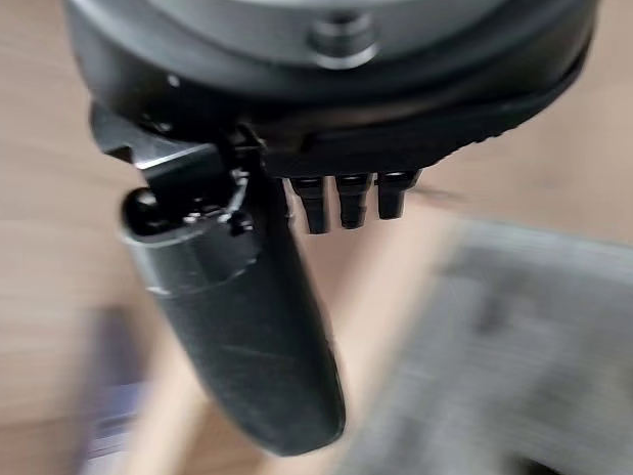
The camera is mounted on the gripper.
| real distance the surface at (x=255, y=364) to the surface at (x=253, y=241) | 3.1 centimeters. |
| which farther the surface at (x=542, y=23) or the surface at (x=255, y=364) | The surface at (x=255, y=364). |
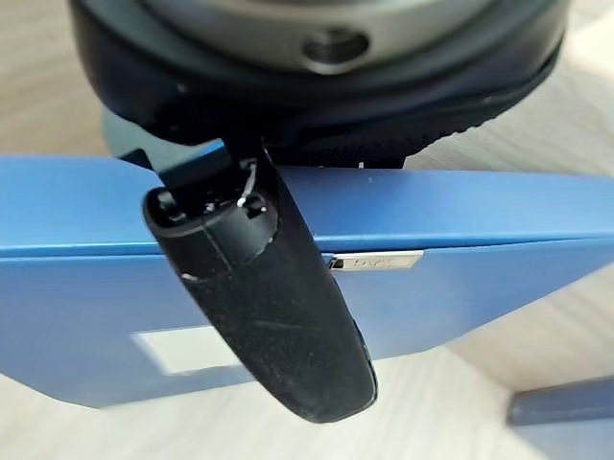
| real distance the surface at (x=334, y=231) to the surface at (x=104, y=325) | 7.9 centimeters. |
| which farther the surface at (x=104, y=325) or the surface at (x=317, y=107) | The surface at (x=104, y=325). |
